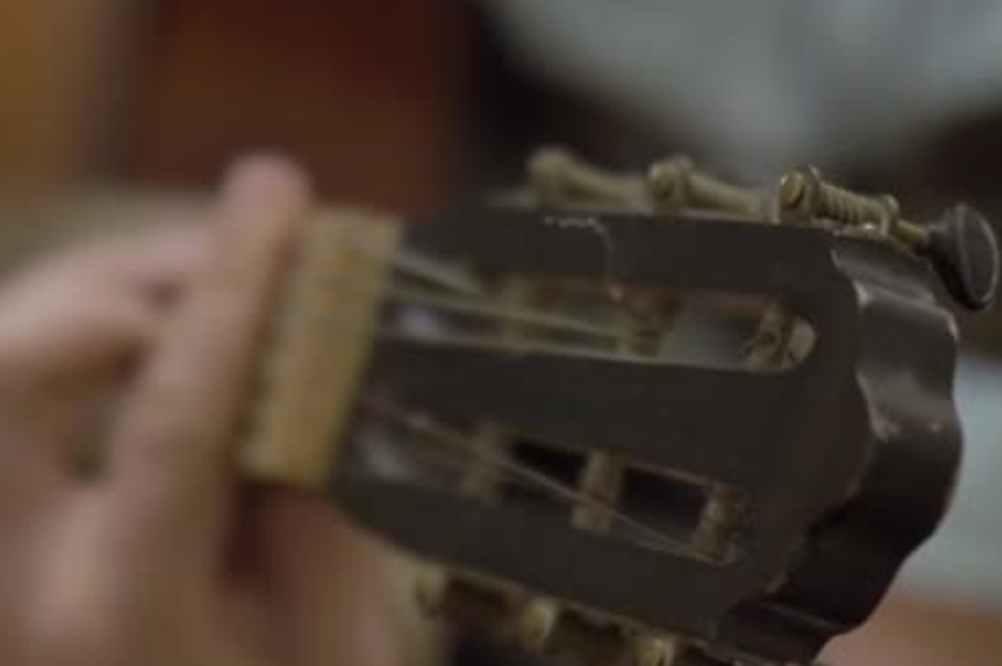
- What distance is point x=839, y=610 from the camera at (cm)?
- 55.3 centimeters, roughly.
- What distance is the tuning peg near x=936, y=240 from the camera at (cm)?
- 55.7 centimeters, roughly.
- What distance is the classical guitar from the camera at (cm)?
- 60.8 centimeters, roughly.
- What distance is point x=761, y=651 from the camera at (cm)?
- 56.5 centimeters, roughly.
- What distance is point x=680, y=210 from the camera at (cm)?
- 61.8 centimeters, roughly.
